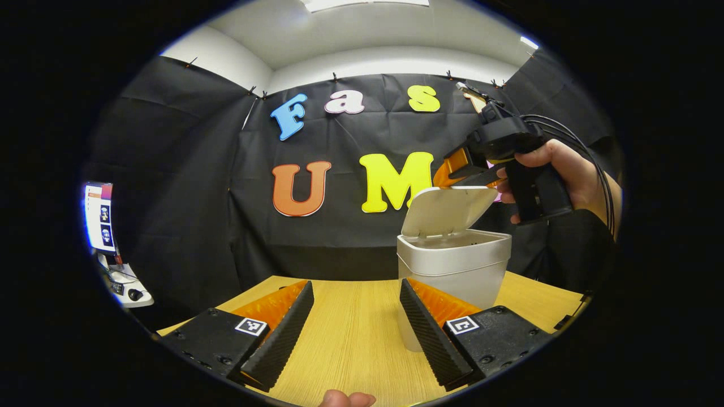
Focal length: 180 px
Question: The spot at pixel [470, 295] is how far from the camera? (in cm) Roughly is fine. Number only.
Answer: 21

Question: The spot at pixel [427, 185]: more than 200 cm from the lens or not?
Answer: Nope.

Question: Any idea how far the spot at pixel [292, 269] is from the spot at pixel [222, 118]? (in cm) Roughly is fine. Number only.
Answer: 99

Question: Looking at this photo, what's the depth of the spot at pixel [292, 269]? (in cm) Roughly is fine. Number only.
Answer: 76

